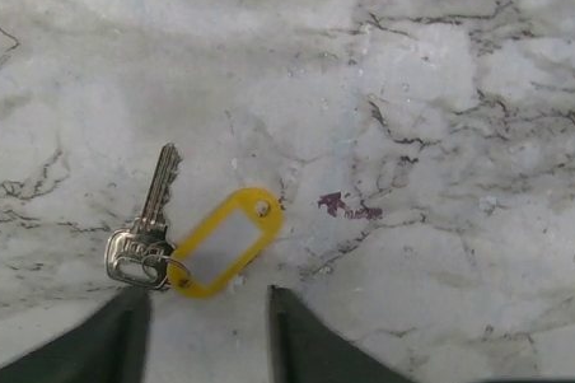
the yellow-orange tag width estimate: 0.023 m.
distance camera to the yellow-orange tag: 0.182 m.
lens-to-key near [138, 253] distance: 0.181 m.
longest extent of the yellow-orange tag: 0.049 m.
